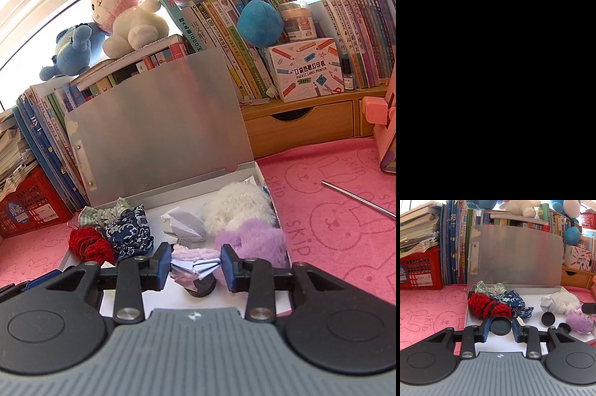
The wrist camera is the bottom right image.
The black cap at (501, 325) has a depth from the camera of 6.1 in.
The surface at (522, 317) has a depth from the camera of 9.0 in.
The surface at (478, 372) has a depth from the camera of 1.8 in.
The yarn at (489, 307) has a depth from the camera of 8.6 in.
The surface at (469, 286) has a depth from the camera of 13.2 in.
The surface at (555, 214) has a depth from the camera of 12.8 in.
